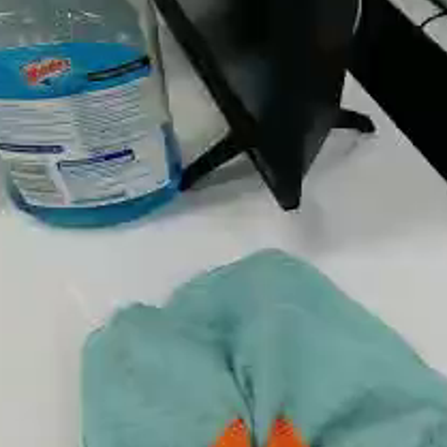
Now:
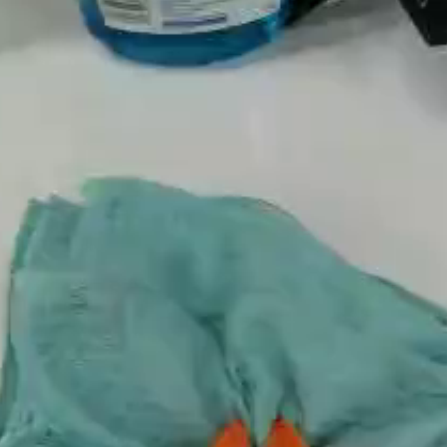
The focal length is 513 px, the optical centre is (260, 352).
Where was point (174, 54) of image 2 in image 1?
[86, 220]
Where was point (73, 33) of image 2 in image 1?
[5, 205]
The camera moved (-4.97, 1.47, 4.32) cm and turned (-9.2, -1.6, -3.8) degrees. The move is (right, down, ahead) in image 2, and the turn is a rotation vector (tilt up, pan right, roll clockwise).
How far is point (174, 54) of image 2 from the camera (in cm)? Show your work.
Same point in image 1: (86, 220)
Lens distortion: small
Corrected for the turn = (86, 220) rotated by (9.2, 1.6, 3.8) degrees = (105, 118)
Parallax in x = 105 - 174 = -69 px
Pixels from centre = 105 - 260 = -155 px
Depth = (focal length · move right - pixels from centre · move ahead) / parallax = (513 · (-4.97) - (-155) · 4.32) / (-69) = (-2549.61 - (-669.6)) / (-69) = -1880.01 / (-69) = 27.2 cm
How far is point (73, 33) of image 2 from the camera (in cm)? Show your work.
Same point in image 1: (5, 205)
Lens distortion: small
Corrected for the turn = (5, 205) rotated by (9.2, 1.6, 3.8) degrees = (20, 96)
Parallax in y = 96 - 33 = 63 px
Pixels from centre = 96 - 352 = -256 px
Depth = (focal length · move down - pixels from centre · move ahead) / parallax = (513 · 1.47 - (-256) · 4.32) / 63 = (754.11 - (-1105.92)) / 63 = 1860.03 / 63 = 29.5 cm
